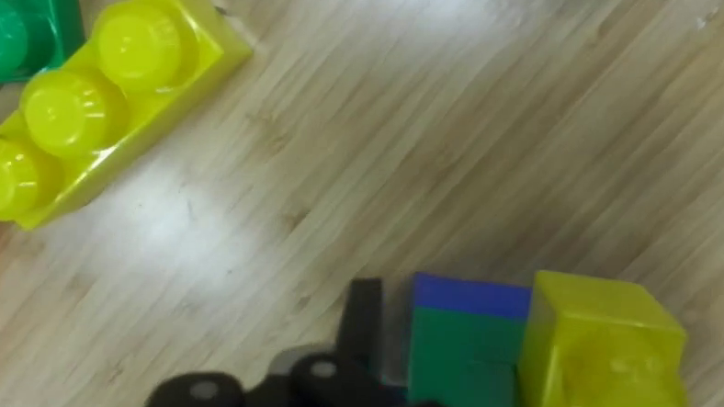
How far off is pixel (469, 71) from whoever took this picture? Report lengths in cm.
25.3 cm
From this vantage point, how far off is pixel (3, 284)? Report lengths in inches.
11.6 in
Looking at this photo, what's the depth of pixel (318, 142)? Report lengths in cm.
26.5 cm
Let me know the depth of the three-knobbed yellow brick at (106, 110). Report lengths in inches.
8.6 in
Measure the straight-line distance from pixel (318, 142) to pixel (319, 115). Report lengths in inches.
0.4 in
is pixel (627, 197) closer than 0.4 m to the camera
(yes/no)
yes
